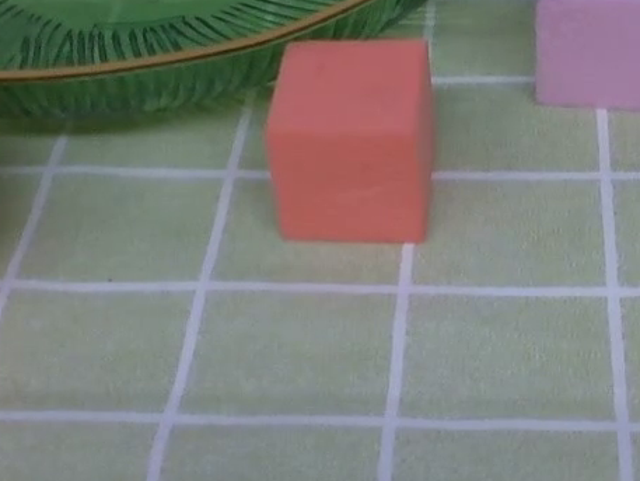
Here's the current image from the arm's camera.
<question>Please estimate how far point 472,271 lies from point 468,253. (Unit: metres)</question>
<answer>0.006 m</answer>
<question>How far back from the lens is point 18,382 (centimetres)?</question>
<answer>28.8 cm</answer>
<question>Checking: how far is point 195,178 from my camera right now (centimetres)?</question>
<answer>32.9 cm</answer>
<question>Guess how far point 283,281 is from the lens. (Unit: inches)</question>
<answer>11.8 in</answer>
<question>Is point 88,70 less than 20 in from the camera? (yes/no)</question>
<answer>yes</answer>
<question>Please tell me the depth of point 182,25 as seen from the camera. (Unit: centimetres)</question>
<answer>37.6 cm</answer>
